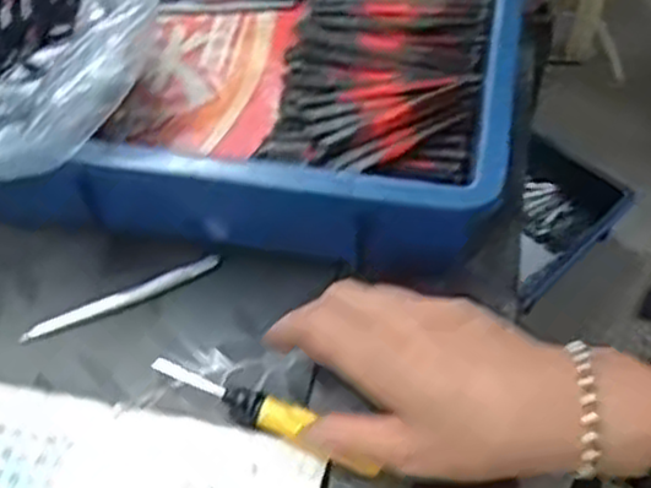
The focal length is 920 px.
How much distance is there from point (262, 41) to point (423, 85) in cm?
16.3

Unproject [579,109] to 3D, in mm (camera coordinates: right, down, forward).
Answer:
(441, -233, 1593)

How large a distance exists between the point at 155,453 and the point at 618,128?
1339mm

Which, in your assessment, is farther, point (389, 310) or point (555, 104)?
point (555, 104)

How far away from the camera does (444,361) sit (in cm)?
36.8

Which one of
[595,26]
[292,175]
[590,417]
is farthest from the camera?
[595,26]

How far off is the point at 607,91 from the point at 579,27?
0.119m

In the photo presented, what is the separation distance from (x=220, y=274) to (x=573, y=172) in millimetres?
954

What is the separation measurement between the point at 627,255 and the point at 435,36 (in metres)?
0.924

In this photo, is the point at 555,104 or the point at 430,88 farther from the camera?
the point at 555,104

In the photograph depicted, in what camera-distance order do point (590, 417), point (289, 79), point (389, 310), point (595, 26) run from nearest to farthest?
point (590, 417) < point (389, 310) < point (289, 79) < point (595, 26)

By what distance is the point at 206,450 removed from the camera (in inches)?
16.96

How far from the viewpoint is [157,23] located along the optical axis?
643 millimetres

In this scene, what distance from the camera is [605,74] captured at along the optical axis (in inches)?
61.76

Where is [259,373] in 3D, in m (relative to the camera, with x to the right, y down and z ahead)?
(-0.033, 0.065, 0.463)

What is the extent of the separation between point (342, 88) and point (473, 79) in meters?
0.081

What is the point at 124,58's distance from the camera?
46.5 centimetres

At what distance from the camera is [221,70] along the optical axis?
0.607 m

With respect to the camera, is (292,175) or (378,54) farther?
(378,54)

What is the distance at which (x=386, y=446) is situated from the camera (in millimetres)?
382

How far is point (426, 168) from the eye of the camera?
1.610ft

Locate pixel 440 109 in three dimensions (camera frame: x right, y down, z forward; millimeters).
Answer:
(64, -74, 507)

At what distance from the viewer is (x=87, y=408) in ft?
1.480
